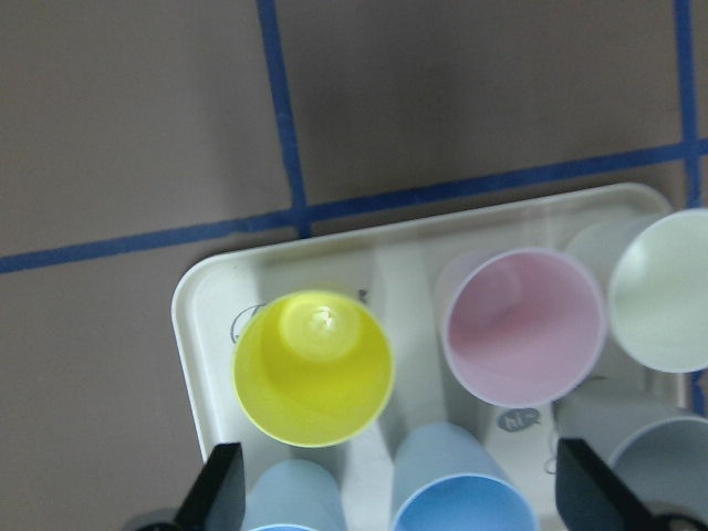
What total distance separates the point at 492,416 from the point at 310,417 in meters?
0.130

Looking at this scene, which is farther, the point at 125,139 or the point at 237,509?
the point at 125,139

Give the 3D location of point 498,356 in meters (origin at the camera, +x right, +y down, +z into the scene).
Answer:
(0.077, 0.049, 0.280)

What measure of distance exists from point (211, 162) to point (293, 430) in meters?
0.159

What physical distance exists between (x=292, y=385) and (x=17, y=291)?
0.176 meters

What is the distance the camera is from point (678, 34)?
299 millimetres

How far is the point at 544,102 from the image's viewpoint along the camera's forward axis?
0.302 metres

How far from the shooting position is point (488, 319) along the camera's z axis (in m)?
0.307

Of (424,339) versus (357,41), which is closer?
(357,41)

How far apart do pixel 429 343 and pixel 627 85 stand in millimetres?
193

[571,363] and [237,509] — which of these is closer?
[237,509]

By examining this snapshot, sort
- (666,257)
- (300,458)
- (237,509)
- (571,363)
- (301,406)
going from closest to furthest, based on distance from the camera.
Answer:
(237,509) < (571,363) < (301,406) < (666,257) < (300,458)

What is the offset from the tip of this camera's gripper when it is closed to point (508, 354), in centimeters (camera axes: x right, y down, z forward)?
(6.9, -1.0, 11.7)

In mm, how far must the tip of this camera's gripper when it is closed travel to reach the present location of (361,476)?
183

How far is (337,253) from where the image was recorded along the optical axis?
30.7cm

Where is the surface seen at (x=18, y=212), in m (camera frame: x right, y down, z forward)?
(-0.197, -0.032, 0.297)

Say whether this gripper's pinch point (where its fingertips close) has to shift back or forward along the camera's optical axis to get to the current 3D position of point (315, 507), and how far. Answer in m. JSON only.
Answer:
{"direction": "forward", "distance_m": 0.111}

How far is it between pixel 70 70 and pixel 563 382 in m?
0.308

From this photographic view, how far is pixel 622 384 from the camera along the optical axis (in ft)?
1.028

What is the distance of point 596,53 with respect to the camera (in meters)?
0.299

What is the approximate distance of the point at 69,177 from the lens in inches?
11.63

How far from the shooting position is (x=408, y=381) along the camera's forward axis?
321 mm

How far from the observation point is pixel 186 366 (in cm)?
30.1

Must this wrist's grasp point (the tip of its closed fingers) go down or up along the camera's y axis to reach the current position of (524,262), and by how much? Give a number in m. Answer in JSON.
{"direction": "up", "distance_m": 0.060}

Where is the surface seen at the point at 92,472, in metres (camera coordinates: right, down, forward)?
(-0.168, 0.130, 0.325)

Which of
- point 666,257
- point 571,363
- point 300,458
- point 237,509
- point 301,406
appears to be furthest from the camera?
point 300,458

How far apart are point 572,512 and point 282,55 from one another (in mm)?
261
